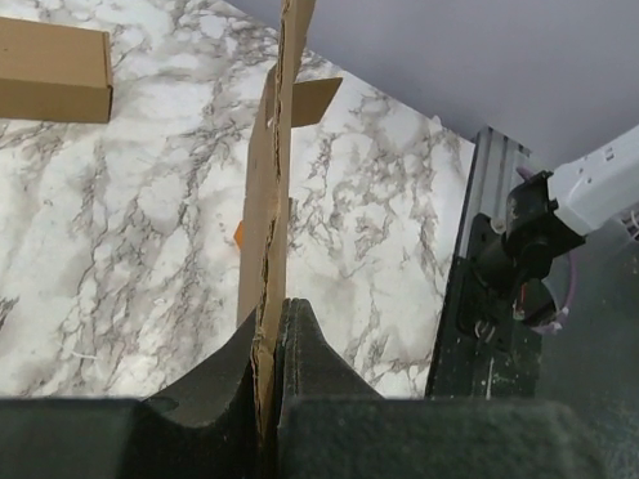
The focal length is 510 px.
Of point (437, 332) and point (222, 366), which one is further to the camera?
point (437, 332)

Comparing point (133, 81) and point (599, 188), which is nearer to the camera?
point (599, 188)

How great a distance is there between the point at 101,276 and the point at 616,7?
0.703m

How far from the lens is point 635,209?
2.782ft

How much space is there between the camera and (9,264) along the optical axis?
0.427 metres

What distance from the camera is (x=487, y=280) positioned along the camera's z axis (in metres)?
0.621

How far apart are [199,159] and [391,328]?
0.942 feet

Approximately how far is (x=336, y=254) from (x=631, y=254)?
0.523 metres

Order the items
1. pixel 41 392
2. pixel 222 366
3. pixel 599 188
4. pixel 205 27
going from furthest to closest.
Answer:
pixel 205 27 → pixel 599 188 → pixel 41 392 → pixel 222 366

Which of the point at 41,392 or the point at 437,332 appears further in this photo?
the point at 437,332

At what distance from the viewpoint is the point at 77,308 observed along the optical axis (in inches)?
16.89

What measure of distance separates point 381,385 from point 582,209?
0.265 metres

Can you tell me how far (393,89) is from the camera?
83.4cm

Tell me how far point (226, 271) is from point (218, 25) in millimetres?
414

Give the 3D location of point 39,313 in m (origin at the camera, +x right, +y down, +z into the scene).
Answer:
(-0.235, 0.062, 0.414)

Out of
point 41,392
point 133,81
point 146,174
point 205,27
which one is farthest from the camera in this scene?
point 205,27

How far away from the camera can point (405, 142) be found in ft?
2.439

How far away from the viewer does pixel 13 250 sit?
0.435 meters

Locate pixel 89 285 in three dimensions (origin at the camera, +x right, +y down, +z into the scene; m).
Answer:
(-0.206, 0.041, 0.444)

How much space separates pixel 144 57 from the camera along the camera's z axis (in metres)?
0.637

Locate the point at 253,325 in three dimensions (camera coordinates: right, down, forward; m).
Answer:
(-0.016, 0.020, 0.118)

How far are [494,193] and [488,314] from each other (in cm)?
22.3

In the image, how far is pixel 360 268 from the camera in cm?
57.7
